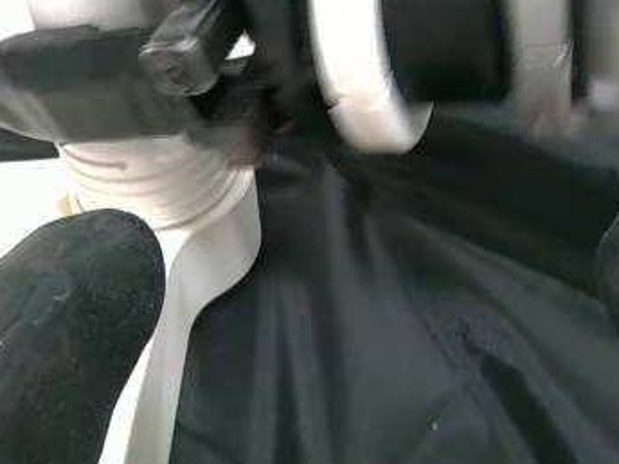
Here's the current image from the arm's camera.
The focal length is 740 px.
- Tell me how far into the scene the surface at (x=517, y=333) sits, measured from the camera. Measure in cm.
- 19.5 cm or so.
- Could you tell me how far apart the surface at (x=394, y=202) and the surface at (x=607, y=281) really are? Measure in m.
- About 0.137 m, straight-line.
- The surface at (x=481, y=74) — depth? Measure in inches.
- It's about 4.9 in away.
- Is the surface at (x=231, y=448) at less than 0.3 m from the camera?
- yes
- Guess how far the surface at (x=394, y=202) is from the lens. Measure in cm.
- Roughly 23.2 cm.
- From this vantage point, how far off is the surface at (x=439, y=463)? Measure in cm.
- About 17.3 cm.
